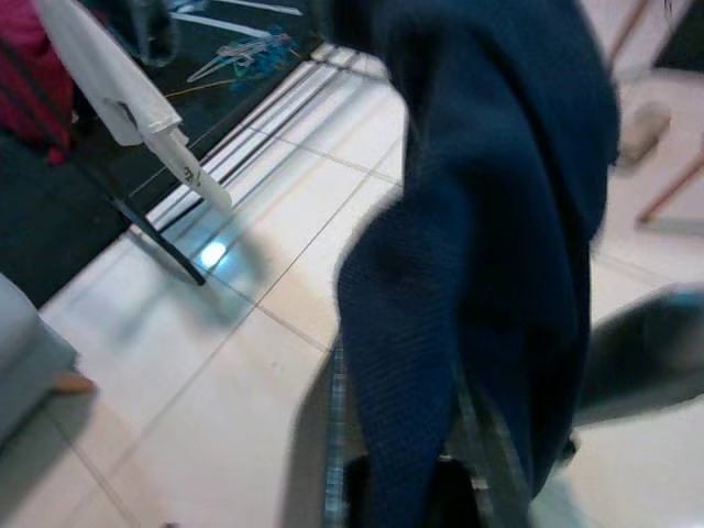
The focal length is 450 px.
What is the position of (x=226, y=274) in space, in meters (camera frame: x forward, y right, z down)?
(1.281, -0.367, 0.036)

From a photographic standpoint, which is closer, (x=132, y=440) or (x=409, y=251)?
(x=409, y=251)

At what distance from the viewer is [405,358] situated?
6.2 cm

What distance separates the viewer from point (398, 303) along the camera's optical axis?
0.209ft

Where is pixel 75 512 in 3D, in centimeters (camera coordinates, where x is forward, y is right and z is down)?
(97.0, -60.8, 54.6)

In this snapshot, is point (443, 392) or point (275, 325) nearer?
point (443, 392)

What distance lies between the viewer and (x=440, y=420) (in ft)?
0.198

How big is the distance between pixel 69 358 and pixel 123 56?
67.6 cm

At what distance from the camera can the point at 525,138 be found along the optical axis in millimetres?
76

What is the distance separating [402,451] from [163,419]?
114.3 cm

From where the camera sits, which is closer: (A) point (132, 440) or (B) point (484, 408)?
(B) point (484, 408)

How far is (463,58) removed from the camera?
8.5 centimetres

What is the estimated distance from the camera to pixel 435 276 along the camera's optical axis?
63 millimetres

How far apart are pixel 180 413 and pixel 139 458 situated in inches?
4.97

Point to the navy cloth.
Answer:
(484, 275)

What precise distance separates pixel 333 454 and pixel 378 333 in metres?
0.017

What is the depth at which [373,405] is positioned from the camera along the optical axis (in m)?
0.061

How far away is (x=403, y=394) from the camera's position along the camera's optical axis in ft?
0.199
